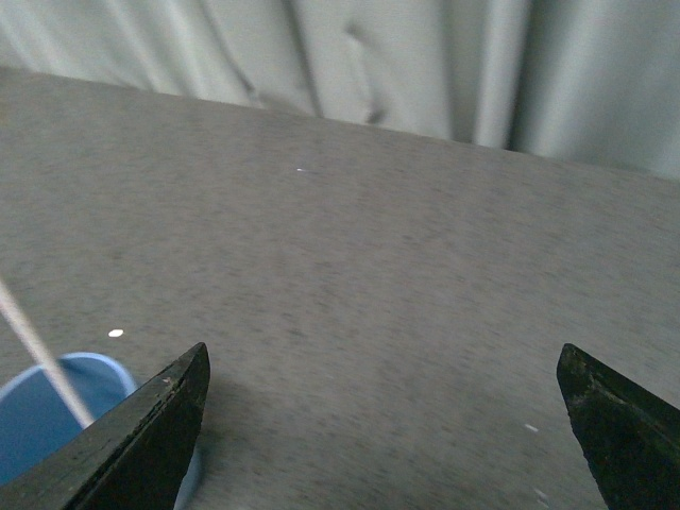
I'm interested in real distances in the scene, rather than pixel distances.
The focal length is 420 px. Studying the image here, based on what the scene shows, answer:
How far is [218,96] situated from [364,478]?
459 millimetres

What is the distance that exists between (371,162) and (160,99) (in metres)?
0.31

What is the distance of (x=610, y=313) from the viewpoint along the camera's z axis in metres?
0.30

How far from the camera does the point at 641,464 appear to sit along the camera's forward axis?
7.4cm

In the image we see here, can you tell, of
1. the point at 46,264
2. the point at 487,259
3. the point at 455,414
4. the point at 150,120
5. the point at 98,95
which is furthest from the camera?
the point at 98,95

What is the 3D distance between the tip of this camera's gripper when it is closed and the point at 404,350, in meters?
0.21

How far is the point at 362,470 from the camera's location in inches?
10.14

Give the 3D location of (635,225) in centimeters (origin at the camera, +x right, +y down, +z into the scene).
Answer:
(24.1, -2.8, 34.2)

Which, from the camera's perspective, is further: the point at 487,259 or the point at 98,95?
the point at 98,95

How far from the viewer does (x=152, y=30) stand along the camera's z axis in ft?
1.60

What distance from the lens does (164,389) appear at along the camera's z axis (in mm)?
78

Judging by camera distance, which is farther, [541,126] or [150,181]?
[150,181]

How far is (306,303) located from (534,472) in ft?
0.62

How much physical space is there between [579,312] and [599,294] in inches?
0.92

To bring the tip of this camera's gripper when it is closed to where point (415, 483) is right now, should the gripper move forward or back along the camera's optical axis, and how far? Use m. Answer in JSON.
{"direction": "forward", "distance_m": 0.149}

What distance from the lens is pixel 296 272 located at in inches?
13.97

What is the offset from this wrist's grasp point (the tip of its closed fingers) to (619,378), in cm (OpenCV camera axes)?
(4.9, 0.2, -1.5)

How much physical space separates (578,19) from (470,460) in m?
0.33

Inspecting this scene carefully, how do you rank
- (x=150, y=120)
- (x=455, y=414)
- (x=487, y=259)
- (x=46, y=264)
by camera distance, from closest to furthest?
1. (x=455, y=414)
2. (x=487, y=259)
3. (x=46, y=264)
4. (x=150, y=120)

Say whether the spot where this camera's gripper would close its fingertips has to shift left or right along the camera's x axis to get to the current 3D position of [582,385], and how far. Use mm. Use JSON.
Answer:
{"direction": "right", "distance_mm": 44}

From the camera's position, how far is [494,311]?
0.31 m

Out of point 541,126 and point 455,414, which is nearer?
point 455,414

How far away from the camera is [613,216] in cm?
35.0

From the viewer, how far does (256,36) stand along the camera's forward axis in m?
0.42

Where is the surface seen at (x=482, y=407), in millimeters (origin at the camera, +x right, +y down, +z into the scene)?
(92, 95, 271)

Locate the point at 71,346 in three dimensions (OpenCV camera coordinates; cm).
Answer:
(-21.6, 7.0, 33.7)

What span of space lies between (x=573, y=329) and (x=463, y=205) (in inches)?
5.45
